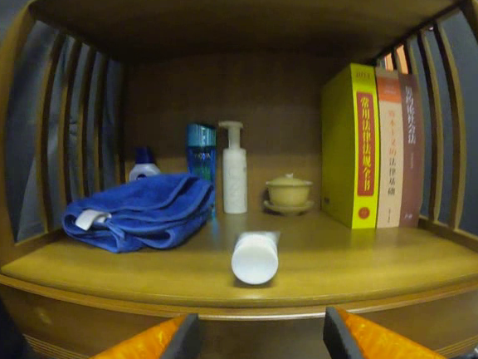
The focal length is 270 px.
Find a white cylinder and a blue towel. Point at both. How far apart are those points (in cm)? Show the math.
White cylinder: pixel (255, 257), depth ~ 20.5 cm
Blue towel: pixel (158, 207), depth ~ 32.5 cm
Gap in the image plane ~ 13.2 cm
Depth gap = 32.5 - 20.5 = 12.0 cm
Total distance = sqrt(gap in the image plane**2 + depth gap**2) = sqrt(13.2**2 + 12.0**2) = 17.8 cm
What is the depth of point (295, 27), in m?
0.356
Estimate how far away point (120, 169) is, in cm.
53.6
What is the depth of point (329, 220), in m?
0.454
